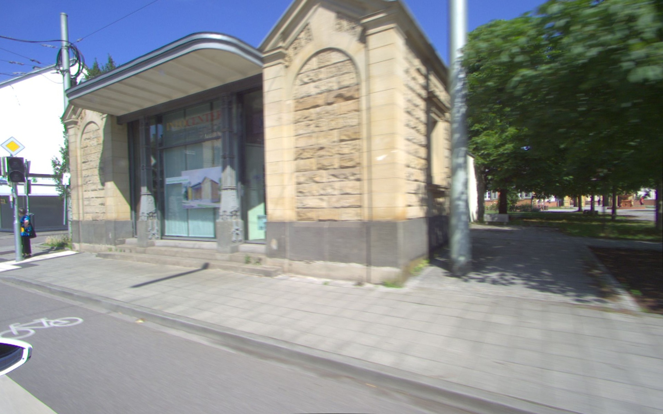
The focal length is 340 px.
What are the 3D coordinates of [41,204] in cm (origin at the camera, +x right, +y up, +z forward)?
(-1974, 56, 2307)

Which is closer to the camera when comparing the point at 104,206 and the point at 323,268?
the point at 323,268

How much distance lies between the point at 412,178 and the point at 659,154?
454cm

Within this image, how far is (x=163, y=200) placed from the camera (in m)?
10.5

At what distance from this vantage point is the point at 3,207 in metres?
24.6

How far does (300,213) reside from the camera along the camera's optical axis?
267 inches

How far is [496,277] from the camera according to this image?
586 centimetres

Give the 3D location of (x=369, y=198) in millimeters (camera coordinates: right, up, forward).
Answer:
(663, 253, 5967)

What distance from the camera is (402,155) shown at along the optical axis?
7.46 meters

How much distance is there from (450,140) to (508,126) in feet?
54.7

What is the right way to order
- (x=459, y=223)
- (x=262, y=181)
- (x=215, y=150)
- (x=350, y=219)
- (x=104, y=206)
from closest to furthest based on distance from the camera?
(x=350, y=219), (x=262, y=181), (x=215, y=150), (x=104, y=206), (x=459, y=223)

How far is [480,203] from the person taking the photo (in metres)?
46.5

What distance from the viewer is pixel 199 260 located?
25.8 ft

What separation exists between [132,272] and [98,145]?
550 cm

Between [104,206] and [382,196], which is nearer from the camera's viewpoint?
[382,196]

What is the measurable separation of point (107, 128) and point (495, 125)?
11.1 m

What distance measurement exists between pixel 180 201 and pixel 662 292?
10.3 metres

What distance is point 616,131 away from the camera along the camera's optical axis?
5.31 m

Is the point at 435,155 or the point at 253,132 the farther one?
the point at 253,132

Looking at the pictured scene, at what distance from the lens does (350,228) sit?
238 inches

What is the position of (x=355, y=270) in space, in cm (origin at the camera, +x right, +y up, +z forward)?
(41, -97, 600)

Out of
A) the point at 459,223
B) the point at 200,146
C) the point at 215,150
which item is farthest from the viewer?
the point at 459,223

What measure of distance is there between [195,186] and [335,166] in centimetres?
478
